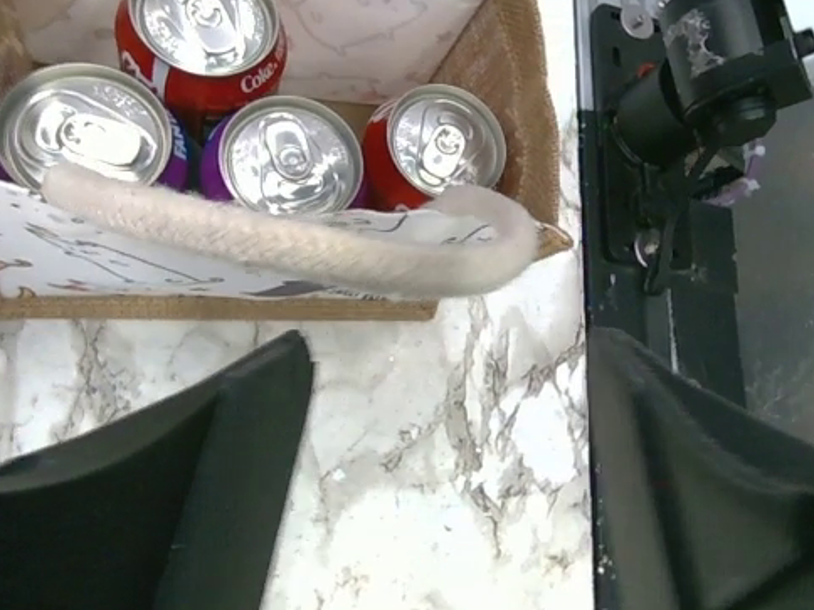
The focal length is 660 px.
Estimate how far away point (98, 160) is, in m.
0.226
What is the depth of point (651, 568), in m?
0.096
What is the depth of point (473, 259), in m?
0.138
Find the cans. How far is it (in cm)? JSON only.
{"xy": [290, 157], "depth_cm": 25.2}
